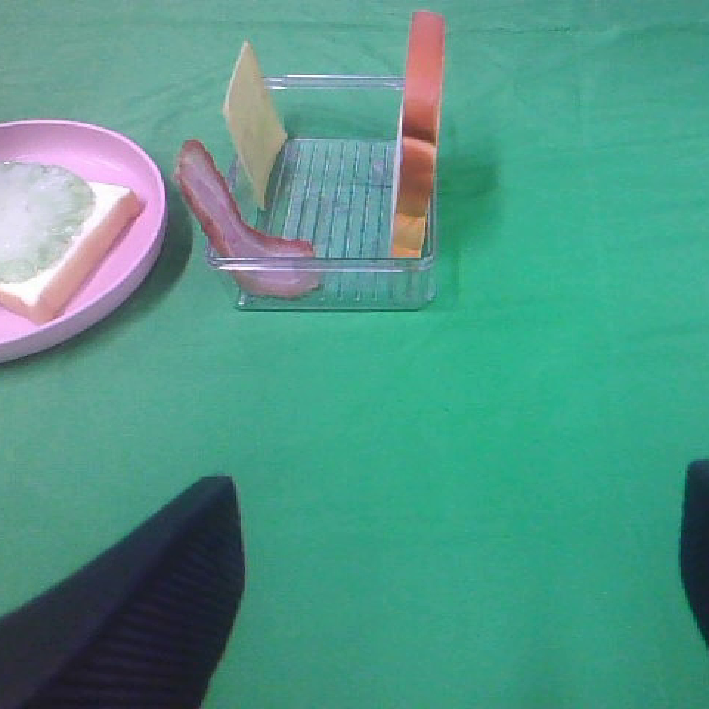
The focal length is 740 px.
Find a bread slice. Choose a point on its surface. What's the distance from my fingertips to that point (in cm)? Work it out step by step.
Where the fingertips would meet: pixel (455, 519), depth ≈ 12.0 cm
Bread slice: pixel (42, 296), depth ≈ 43.7 cm
Forward = object depth - fingertip depth = 43.7 - 12.0 = 31.7 cm
Right of the fingertips ≈ -24.1 cm
Down from the fingertips ≈ -5.0 cm
Straight-line distance = √(forward² + right² + down²) = √(31.7² + (-24.1)² + (-5.0)²) = 40.1 cm
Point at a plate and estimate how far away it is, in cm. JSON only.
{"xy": [96, 154], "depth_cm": 52.7}
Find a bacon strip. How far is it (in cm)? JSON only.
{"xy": [206, 192], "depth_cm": 42.5}
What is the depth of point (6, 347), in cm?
40.7
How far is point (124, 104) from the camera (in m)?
0.589
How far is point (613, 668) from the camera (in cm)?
33.0
